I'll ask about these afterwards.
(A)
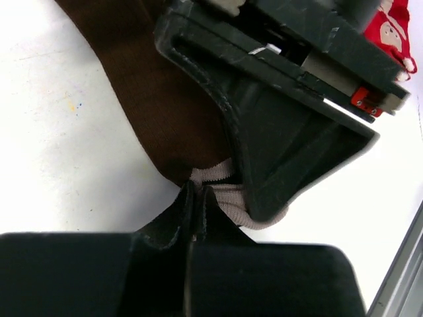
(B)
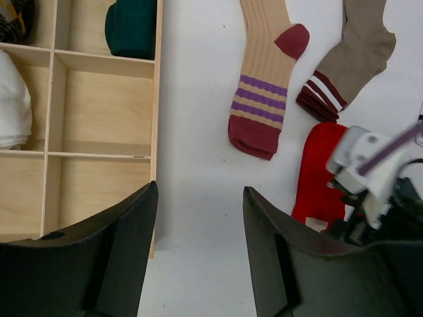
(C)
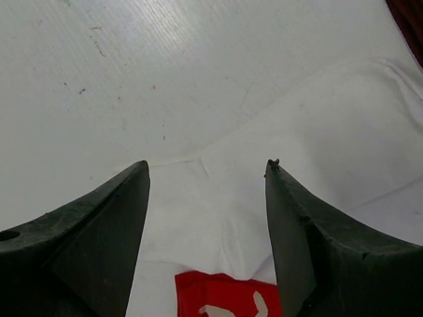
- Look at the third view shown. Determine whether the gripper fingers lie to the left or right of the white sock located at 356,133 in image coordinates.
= left
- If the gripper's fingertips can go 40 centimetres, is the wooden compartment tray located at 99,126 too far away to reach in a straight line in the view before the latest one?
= no
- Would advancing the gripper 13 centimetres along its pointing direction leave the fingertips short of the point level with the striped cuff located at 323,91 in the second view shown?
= yes
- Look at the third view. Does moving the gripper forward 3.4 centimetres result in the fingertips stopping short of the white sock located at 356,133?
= yes
